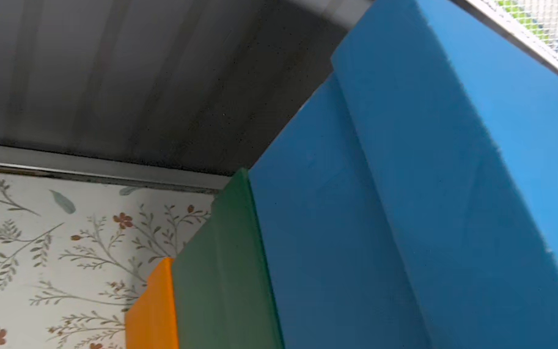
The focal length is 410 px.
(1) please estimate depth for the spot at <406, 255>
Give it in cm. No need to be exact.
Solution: 13 centimeters
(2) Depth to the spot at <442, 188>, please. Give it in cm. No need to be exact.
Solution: 12 centimeters
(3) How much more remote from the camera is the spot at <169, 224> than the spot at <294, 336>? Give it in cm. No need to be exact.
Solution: 29 centimeters
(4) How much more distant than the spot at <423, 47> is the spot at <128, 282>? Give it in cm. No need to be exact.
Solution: 26 centimeters
